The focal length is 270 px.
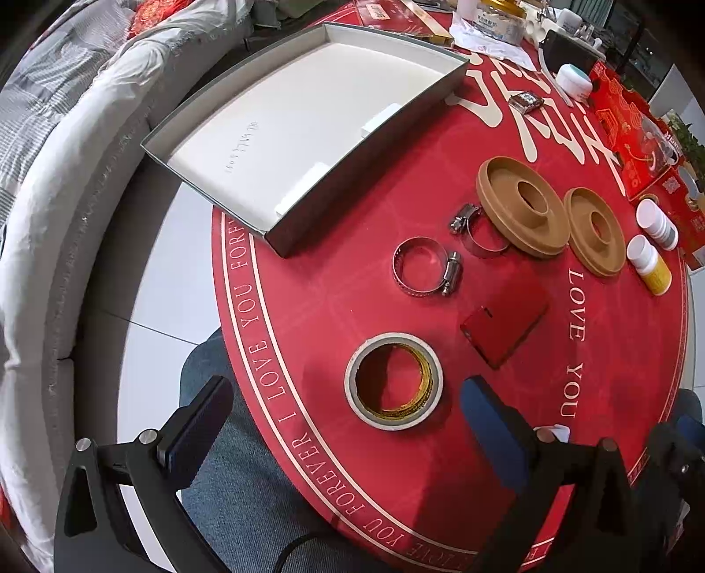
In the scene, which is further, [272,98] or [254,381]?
[272,98]

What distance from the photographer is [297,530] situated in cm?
11.8

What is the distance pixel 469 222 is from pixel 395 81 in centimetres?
18.5

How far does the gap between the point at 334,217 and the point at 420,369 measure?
0.11 metres

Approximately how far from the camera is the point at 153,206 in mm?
715

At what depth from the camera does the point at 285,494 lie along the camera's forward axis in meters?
0.14

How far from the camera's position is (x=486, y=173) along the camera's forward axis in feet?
0.49

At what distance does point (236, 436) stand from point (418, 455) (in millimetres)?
116

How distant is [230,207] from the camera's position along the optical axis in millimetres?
182

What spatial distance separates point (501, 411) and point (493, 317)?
0.267 ft

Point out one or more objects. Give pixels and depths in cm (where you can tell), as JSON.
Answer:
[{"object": "tape roll", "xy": [394, 381], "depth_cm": 15.2}, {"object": "white sofa", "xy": [53, 185]}, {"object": "white floor", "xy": [158, 367], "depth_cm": 60.3}, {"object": "red flat box", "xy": [504, 321], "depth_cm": 14.3}]

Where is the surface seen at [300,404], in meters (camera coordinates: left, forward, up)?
(0.027, 0.152, -0.061)

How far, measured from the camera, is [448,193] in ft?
0.58

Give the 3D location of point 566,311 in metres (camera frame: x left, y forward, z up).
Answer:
(-0.163, 0.151, -0.007)

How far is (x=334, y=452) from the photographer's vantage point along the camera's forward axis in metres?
0.14

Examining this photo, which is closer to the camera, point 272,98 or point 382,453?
point 382,453

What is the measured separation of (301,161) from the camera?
0.19 m
